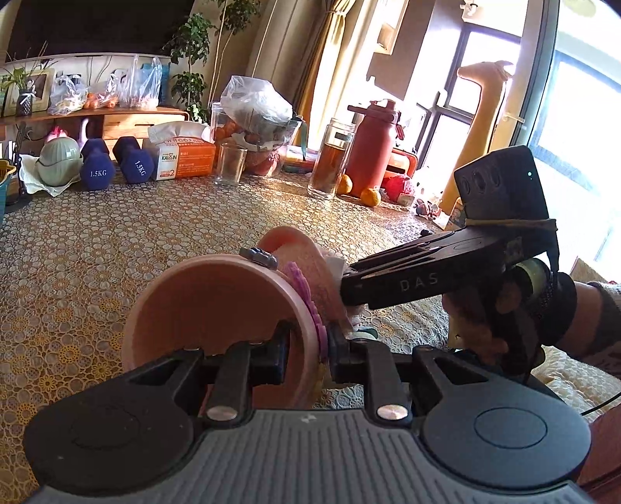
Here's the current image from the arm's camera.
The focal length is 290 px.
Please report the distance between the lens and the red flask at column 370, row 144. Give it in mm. It's roughly 654 millimeters from the lens.
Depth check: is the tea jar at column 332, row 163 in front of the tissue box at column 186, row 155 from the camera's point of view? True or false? False
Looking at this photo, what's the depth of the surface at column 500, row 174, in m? Roughly 0.15 meters from the viewpoint.
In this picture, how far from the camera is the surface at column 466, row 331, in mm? About 187 millimeters from the camera.
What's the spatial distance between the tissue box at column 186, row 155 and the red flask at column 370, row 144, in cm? Around 42 centimeters, point to point.
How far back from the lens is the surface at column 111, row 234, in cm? That's 30 centimeters.
